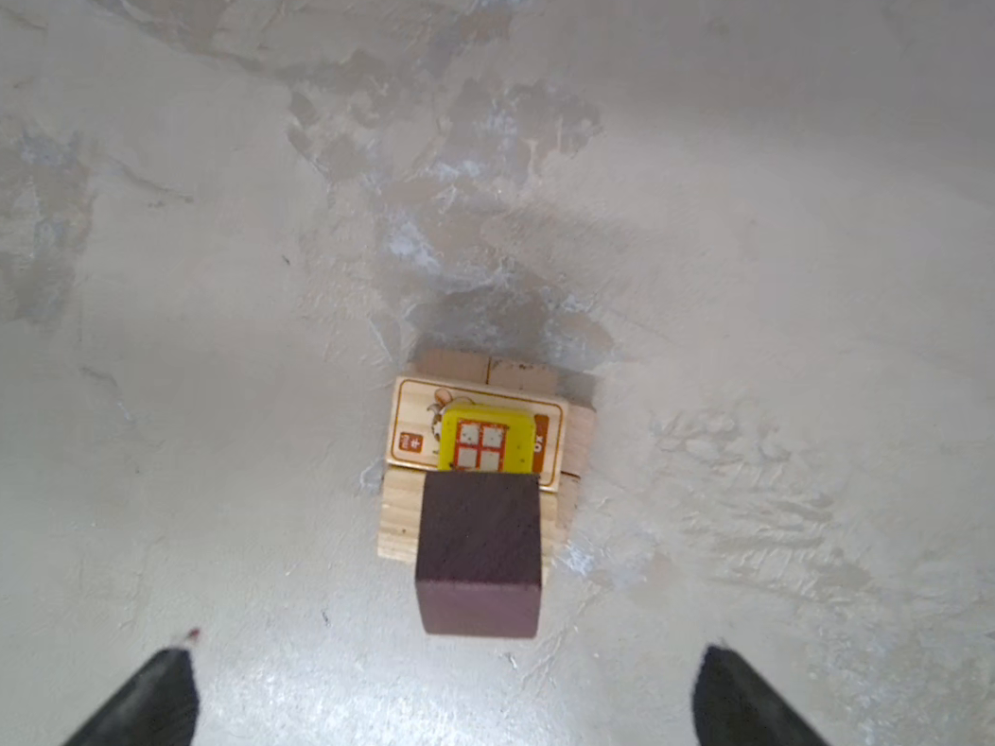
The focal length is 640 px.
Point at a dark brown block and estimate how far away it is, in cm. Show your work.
Position in the image: (479, 512)
Endpoints: (417, 551), (540, 557)
Span in pixels = √((540 − 417)² + (557 − 551)²) = 123 px
Physical span ≈ 2.9 cm
Depth = focal length × physical span / span in pixels = 640 × 2.9 / 123 = 15.1 cm
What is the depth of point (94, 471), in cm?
27.6
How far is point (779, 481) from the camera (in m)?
0.250
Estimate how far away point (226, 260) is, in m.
0.270
